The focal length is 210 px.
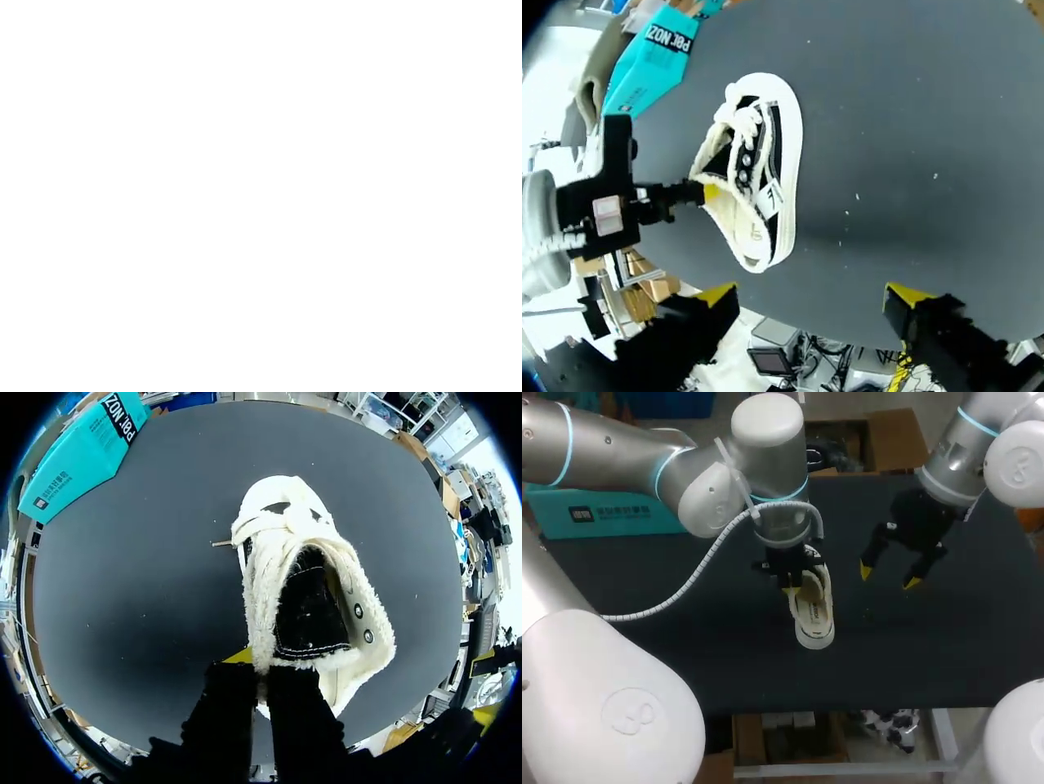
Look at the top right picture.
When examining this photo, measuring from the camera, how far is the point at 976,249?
156mm

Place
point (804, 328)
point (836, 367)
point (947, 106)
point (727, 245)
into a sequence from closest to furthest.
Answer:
point (947, 106)
point (804, 328)
point (727, 245)
point (836, 367)

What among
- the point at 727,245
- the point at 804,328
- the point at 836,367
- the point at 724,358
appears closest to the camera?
the point at 804,328

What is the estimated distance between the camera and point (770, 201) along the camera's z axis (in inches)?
9.05

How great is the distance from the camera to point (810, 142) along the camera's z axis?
0.847 feet

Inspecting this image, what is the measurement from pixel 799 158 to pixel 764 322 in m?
1.060

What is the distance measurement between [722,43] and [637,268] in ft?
7.080

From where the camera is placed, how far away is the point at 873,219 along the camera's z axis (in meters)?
0.222

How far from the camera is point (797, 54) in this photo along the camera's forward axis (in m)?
0.263

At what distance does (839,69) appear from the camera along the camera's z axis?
233 millimetres

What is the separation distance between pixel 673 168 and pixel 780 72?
30.1 cm

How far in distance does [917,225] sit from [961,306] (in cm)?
16.0

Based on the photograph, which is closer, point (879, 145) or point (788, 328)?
point (879, 145)

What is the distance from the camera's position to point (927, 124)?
185mm

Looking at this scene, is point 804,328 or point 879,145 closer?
point 879,145

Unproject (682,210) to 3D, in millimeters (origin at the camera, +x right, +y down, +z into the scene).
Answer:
(-214, 26, 401)

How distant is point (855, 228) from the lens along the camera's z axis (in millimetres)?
233

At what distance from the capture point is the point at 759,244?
0.827 ft

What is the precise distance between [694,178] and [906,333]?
9.17 inches

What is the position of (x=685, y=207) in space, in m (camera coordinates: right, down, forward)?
(-0.202, 0.020, 0.394)

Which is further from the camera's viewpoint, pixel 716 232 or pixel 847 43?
pixel 716 232

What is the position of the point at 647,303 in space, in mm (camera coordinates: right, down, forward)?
(-1905, 1395, 2096)

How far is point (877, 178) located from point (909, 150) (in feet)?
0.165
